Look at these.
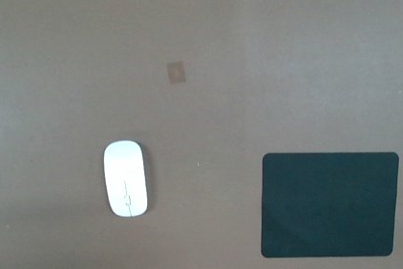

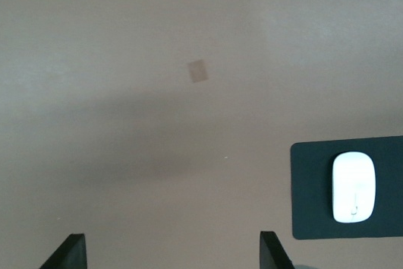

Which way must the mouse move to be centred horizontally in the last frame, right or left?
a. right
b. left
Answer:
b. left
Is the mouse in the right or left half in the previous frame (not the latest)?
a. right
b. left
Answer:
b. left
